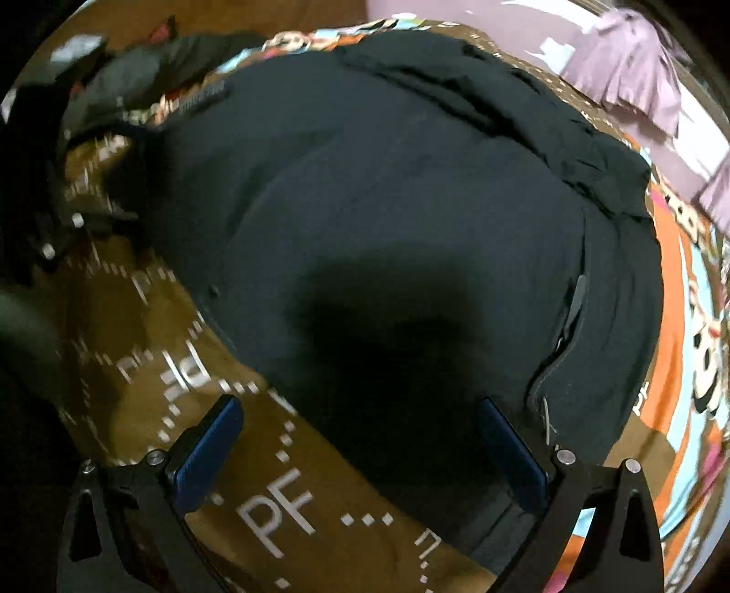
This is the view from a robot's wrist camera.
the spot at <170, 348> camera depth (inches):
5.2
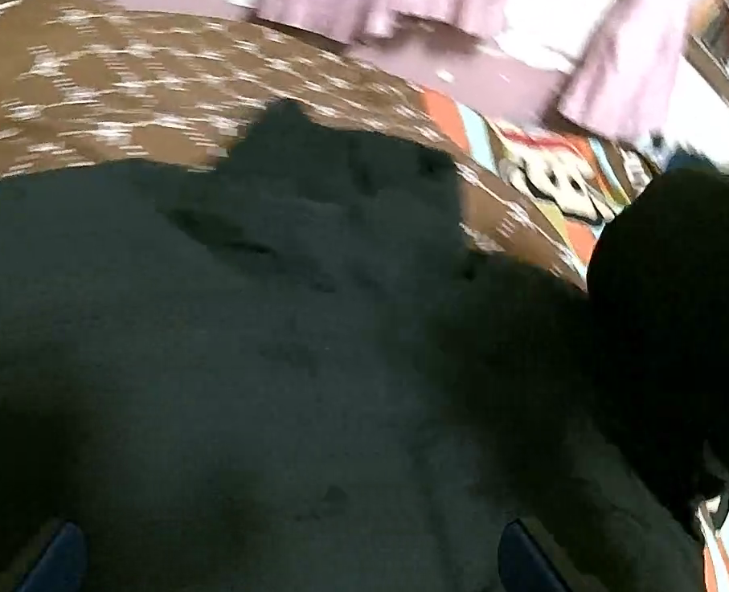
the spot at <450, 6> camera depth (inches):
31.5
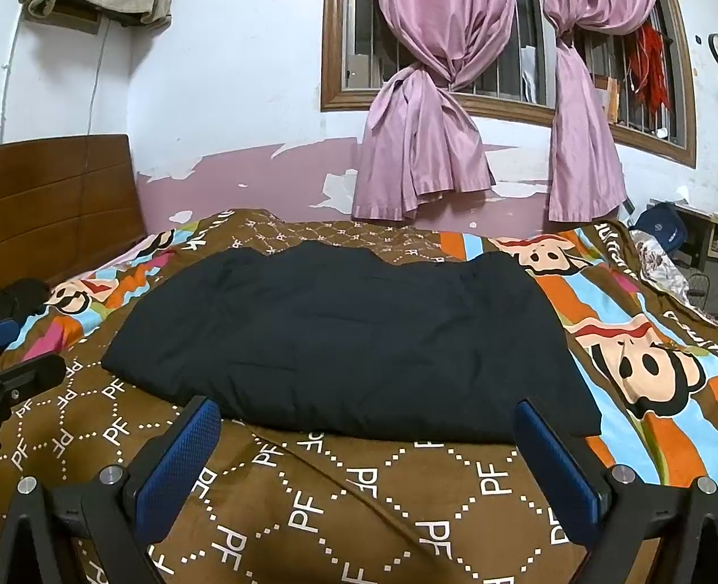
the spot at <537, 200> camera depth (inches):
47.4
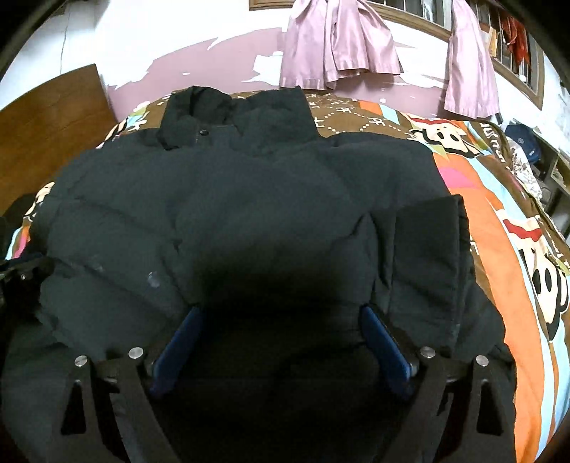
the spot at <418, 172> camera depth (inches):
5.9
